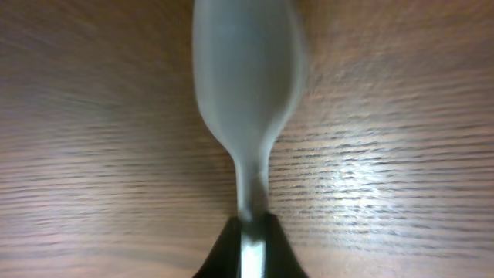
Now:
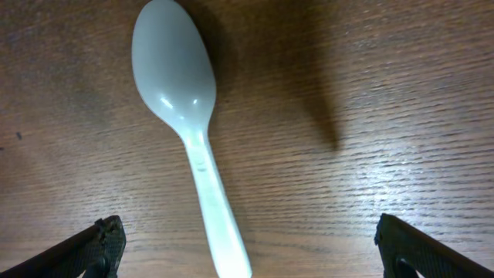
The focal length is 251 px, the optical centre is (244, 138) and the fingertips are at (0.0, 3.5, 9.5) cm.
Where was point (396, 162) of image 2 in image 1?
[392, 159]
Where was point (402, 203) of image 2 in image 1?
[392, 210]
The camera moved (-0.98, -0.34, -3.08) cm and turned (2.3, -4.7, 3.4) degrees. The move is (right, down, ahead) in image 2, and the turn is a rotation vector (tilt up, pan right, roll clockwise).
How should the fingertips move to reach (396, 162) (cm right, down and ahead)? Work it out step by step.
Same point in image 1: (392, 159)
Lens distortion: small
Corrected for the turn = (392, 159) rotated by (-2.3, 4.7, -3.4) degrees = (423, 161)
Disparity in x = 423 − 396 = 27 px
Pixels from centre = 423 − 244 = 179 px
Depth = (focal length × move right − pixels from centre × move ahead) / disparity = (251 × (-0.98) − 179 × (-3.08)) / 27 = (-245.98 − (-551.32)) / 27 = 305.34 / 27 = 11.3 cm
Right of the camera = (x − centre x) × depth / focal length = (396 − 244) × 11.3 / 251 = 6.8 cm
Down from the camera = (y − centre y) × depth / focal length = (162 − 138) × 11.3 / 251 = 1.1 cm
From the fingertips = (right, down, depth) − fingertips = (6.8, 1.1, 11.3) − (0.0, 3.5, 9.5) = (6.8, -2.4, 1.8) cm
If I closed now, would that point be between the fingertips? no
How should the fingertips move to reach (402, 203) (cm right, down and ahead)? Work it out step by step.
Same point in image 1: (392, 210)
Lens distortion: small
Corrected for the turn = (392, 210) rotated by (-2.3, 4.7, -3.4) degrees = (428, 215)
Disparity in x = 428 − 402 = 26 px
Pixels from centre = 428 − 244 = 184 px
Depth = (focal length × move right − pixels from centre × move ahead) / disparity = (251 × (-0.98) − 184 × (-3.08)) / 26 = (-245.98 − (-566.72)) / 26 = 320.74 / 26 = 12.3 cm
Right of the camera = (x − centre x) × depth / focal length = (402 − 244) × 12.3 / 251 = 7.7 cm
Down from the camera = (y − centre y) × depth / focal length = (203 − 138) × 12.3 / 251 = 3.2 cm
From the fingertips = (right, down, depth) − fingertips = (7.7, 3.2, 12.3) − (0.0, 3.5, 9.5) = (7.7, -0.3, 2.8) cm
If I closed now, would that point be between the fingertips? no
